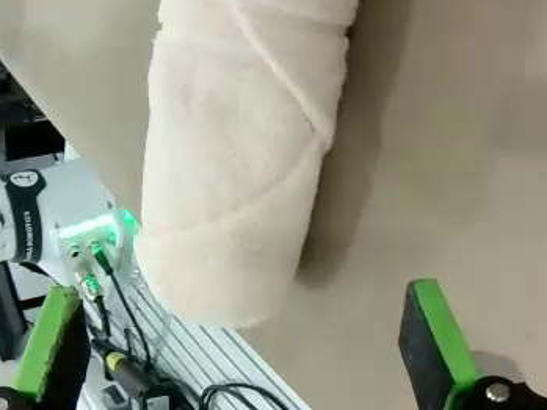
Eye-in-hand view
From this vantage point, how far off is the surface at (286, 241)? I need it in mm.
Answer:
231 mm
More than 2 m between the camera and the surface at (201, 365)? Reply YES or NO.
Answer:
NO
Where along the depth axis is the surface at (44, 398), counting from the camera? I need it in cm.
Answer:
9.9 cm
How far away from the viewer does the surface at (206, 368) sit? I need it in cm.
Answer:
66.7 cm
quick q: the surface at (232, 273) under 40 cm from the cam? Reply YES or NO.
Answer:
YES
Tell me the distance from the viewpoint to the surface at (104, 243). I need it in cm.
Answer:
74.2 cm
